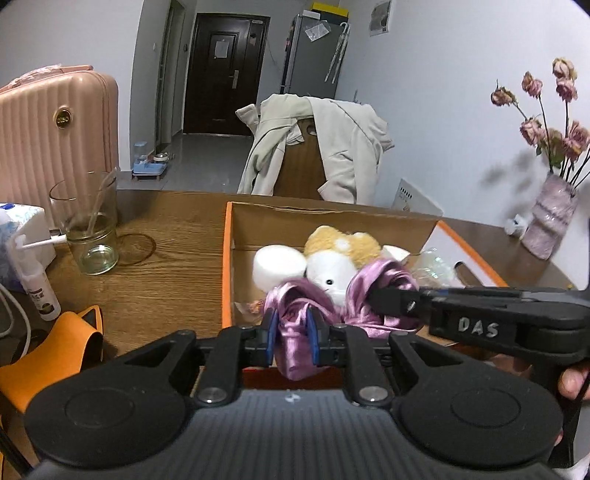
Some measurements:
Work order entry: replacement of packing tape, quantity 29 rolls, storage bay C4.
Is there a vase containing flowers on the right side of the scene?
Yes, a vase of pink flowers stands on the right.
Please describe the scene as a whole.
A wooden table in a white-walled room holds an open box with a plush toy inside, a clear glass and a vase of pink flowers. A black gripper in the foreground grasps shiny purple fabric above the box. Behind the table are a pink suitcase, a chair draped with a pale garment and a dark door.
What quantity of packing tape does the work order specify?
29 rolls
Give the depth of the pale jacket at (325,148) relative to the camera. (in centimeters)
98.1 centimetres
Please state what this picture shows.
The picture shows a black gripper holding shiny purple fabric over an open cardboard box on a wooden table inside a home.
